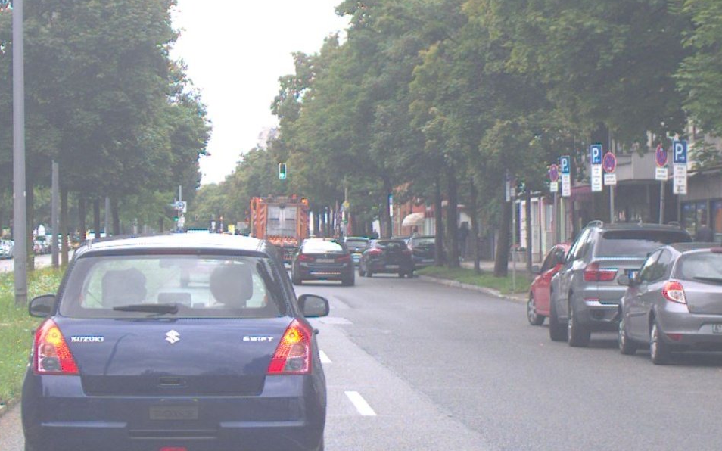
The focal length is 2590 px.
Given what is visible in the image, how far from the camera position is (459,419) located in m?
21.9

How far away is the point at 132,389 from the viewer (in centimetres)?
1349

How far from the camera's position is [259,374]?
44.5ft

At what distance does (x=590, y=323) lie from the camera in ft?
125

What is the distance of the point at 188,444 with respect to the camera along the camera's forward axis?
44.4 ft

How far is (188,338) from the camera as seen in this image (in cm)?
1356

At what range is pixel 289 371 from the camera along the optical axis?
13.6 m

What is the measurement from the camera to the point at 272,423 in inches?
530

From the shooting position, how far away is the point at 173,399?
44.2ft
